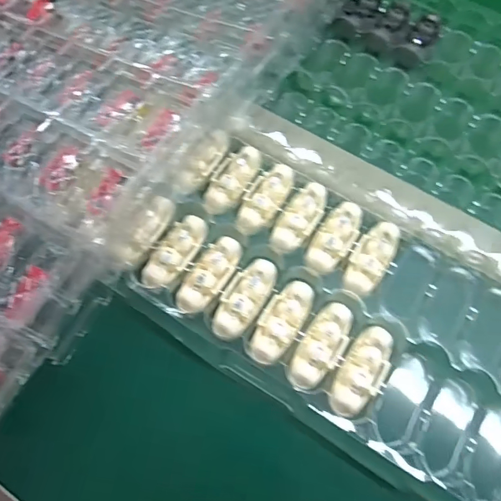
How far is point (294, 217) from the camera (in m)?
0.33
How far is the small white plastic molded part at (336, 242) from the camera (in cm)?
33.2
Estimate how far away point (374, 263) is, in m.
0.32
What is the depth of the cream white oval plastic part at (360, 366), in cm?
29.6
